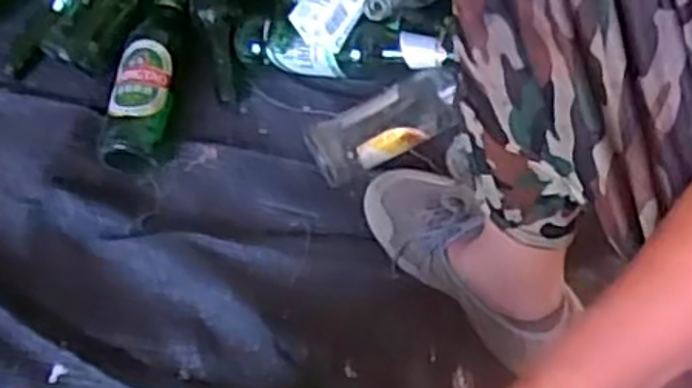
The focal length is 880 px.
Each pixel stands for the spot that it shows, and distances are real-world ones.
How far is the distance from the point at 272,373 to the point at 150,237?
0.621 feet

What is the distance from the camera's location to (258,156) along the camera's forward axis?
0.979 meters

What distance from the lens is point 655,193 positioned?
1.510ft

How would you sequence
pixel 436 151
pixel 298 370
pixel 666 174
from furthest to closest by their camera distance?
pixel 436 151 > pixel 298 370 > pixel 666 174

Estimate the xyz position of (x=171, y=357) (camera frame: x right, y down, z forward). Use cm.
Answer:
(-16.5, 15.8, 89.1)

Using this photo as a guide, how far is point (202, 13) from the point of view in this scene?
100.9 centimetres

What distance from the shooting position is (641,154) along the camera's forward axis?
17.91 inches

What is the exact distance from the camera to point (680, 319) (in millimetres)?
397

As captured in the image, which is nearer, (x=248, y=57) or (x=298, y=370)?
(x=298, y=370)

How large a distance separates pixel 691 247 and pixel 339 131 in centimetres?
59.2

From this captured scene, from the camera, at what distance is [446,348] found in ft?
2.785

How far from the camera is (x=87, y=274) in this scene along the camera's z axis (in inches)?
36.66

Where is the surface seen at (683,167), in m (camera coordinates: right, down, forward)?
(0.180, -0.014, 0.451)

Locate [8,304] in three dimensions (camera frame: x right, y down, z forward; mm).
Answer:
(-320, 105, 908)

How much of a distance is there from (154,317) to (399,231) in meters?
0.256

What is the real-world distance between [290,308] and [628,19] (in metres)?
0.522

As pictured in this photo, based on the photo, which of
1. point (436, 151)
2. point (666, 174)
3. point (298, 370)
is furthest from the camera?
point (436, 151)

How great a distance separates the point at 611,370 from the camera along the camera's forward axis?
1.382 ft

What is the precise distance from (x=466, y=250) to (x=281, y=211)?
0.230 metres

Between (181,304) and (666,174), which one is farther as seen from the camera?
(181,304)

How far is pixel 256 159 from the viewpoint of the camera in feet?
3.210

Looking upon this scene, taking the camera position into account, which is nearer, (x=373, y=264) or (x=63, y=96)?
(x=373, y=264)

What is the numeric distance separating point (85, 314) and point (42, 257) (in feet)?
0.248
